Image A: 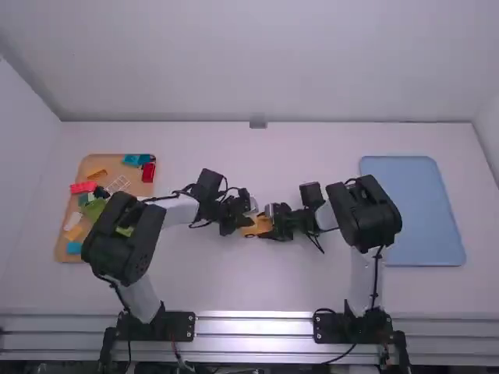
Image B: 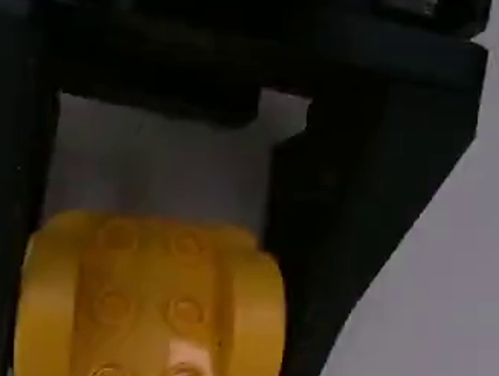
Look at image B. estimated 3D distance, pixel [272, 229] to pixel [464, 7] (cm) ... 7.0
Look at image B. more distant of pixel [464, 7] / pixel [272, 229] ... pixel [272, 229]
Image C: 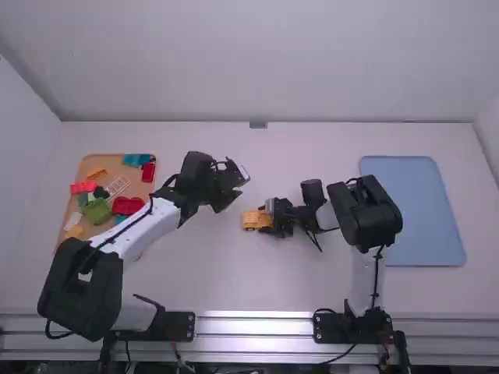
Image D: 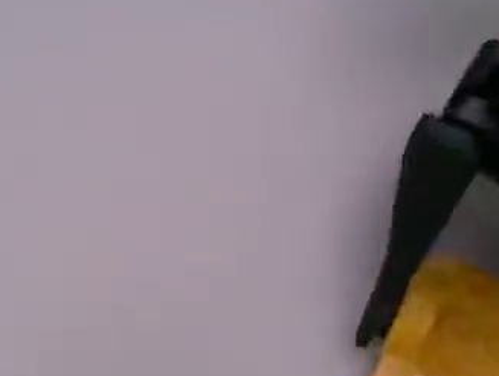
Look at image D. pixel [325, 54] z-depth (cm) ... 29.5
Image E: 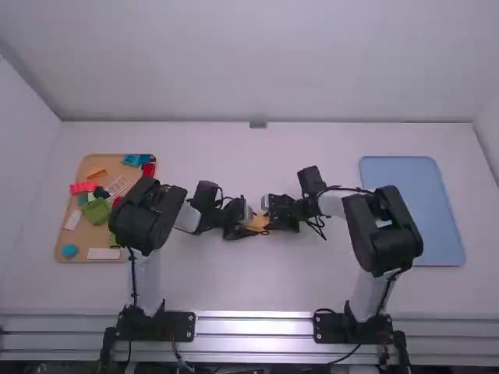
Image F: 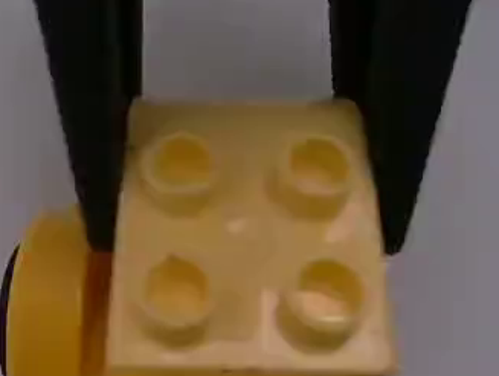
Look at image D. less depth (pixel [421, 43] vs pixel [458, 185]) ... pixel [458, 185]
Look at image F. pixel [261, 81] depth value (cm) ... 18.0
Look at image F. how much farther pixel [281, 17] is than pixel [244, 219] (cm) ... 12.9
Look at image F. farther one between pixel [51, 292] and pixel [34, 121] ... pixel [34, 121]
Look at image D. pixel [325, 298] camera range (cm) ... 24.2
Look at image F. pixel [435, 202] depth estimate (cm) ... 15.3
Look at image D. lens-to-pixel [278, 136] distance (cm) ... 27.7
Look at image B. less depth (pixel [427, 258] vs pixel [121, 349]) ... pixel [121, 349]
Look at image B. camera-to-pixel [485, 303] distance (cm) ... 17.8
